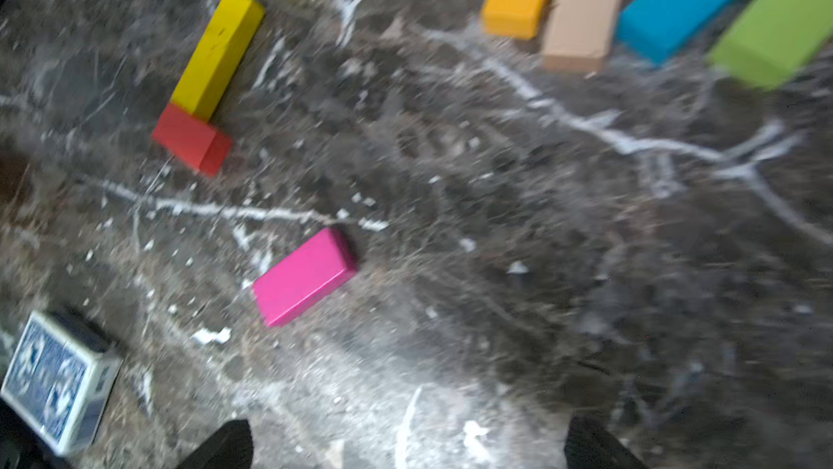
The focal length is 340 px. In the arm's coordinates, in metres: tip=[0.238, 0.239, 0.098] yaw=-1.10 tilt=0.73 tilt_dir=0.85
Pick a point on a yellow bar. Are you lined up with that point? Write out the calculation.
Yellow bar: at (217, 53)
Where the gripper would land, going straight down: (458, 381)
Error right in the image: about -0.169 m
Error up in the image: about 0.206 m
Image right, in the arm's axes = (cos(yaw), sin(yaw)) = (cos(-1.10), sin(-1.10)) = (0.454, -0.891)
Image up, in the arm's axes = (-sin(yaw), cos(yaw)) = (0.891, 0.454)
Move = error right * image right + error up * image up = -0.169 * (0.454, -0.891) + 0.206 * (0.891, 0.454) = (0.107, 0.244) m
Target = tip + move = (0.238, 0.239) + (0.107, 0.244) = (0.345, 0.483) m
Length of the move = sqrt(0.107^2 + 0.244^2) = 0.266 m
Lined up (within 0.02 m)? 0.266 >= 0.02, so no
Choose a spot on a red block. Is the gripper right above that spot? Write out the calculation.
Red block: at (191, 138)
Where the gripper would land, going straight down: (458, 381)
Error right in the image: about -0.185 m
Error up in the image: about 0.146 m
Image right, in the arm's axes = (cos(yaw), sin(yaw)) = (cos(-1.10), sin(-1.10)) = (0.454, -0.891)
Image up, in the arm's axes = (-sin(yaw), cos(yaw)) = (0.891, 0.454)
Move = error right * image right + error up * image up = -0.185 * (0.454, -0.891) + 0.146 * (0.891, 0.454) = (0.046, 0.231) m
Target = tip + move = (0.238, 0.239) + (0.046, 0.231) = (0.284, 0.470) m
Length of the move = sqrt(0.046^2 + 0.231^2) = 0.236 m
Lined up (within 0.02 m)? 0.236 >= 0.02, so no
